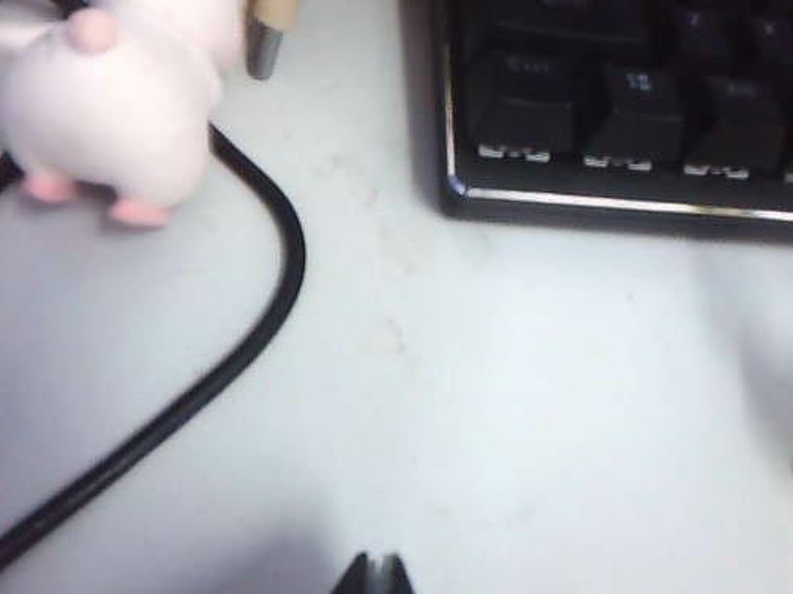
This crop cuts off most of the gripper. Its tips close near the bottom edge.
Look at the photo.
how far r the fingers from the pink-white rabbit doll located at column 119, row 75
Approx. 88 mm.
